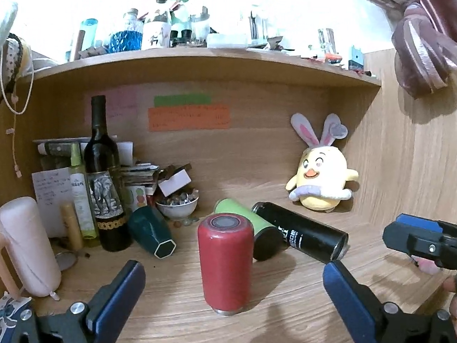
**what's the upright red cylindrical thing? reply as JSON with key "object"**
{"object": "red tumbler"}

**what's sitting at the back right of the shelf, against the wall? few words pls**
yellow plush toy with bunny ears

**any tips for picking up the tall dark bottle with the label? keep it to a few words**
grip the body firmly, keep upright

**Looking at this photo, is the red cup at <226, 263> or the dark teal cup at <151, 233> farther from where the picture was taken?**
It's the dark teal cup.

